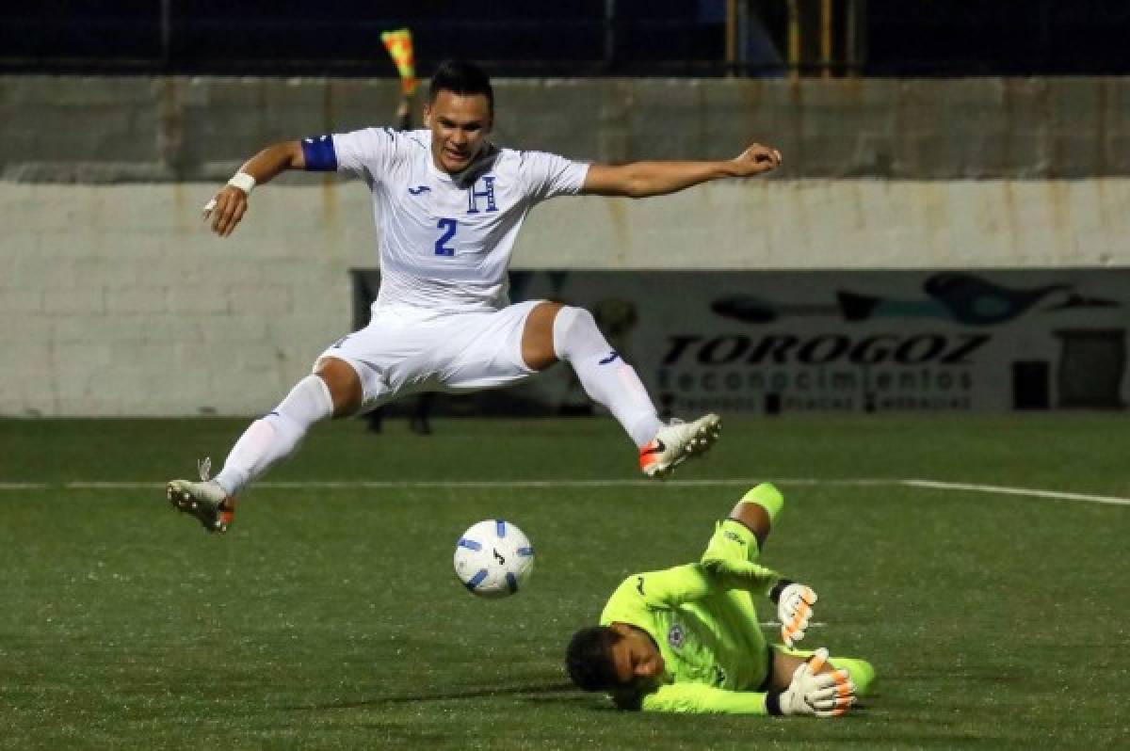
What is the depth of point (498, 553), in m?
19.109
